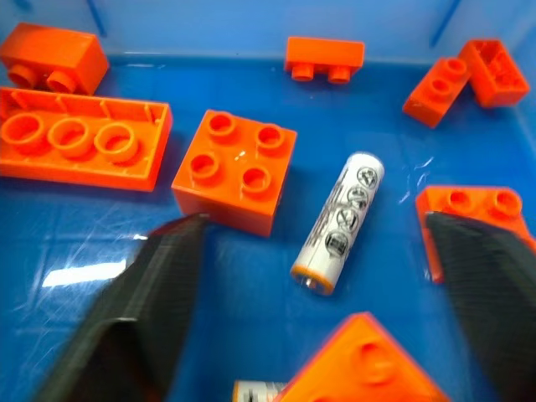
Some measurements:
Question: The battery at pixel [316, 268] is how far from the camera?
Answer: about 0.097 metres

Question: Estimate the battery at pixel [316, 268]'s real width, not how big it looks in the image.
Answer: about 0.013 metres

